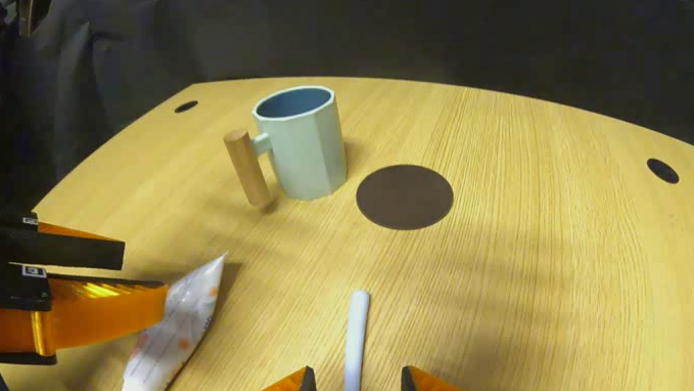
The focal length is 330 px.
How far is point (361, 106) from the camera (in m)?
0.428
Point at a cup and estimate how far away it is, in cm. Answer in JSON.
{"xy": [304, 141], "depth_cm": 24.9}
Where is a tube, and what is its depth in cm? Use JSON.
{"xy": [173, 333], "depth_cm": 19.5}
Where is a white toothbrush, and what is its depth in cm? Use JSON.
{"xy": [356, 386], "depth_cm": 17.7}
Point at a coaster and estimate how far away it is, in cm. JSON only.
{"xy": [405, 197], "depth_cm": 28.9}
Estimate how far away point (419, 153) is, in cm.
33.6
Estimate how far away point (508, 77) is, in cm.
38.9
